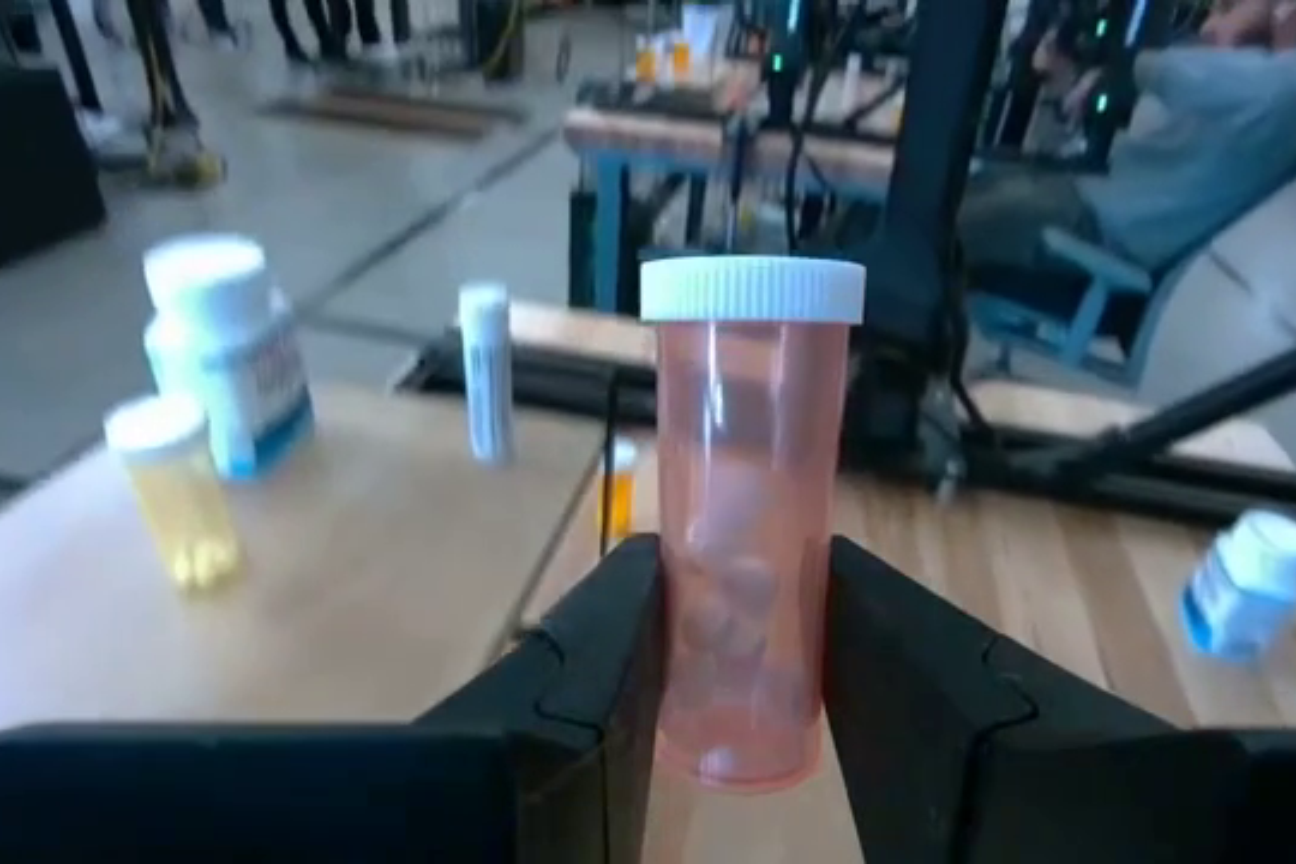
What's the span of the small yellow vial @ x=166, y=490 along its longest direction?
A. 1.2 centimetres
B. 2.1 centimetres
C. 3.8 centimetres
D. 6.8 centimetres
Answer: D
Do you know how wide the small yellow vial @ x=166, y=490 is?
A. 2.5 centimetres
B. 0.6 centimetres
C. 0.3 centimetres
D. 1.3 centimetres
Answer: A
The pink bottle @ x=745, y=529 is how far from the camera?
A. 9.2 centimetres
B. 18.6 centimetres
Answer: A
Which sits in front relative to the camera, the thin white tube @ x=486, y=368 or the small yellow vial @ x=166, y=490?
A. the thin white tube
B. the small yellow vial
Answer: B
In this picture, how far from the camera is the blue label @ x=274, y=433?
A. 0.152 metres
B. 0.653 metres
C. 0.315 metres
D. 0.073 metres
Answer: C
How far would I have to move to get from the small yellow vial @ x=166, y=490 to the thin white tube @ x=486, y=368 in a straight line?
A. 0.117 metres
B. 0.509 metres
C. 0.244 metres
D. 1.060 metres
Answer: A
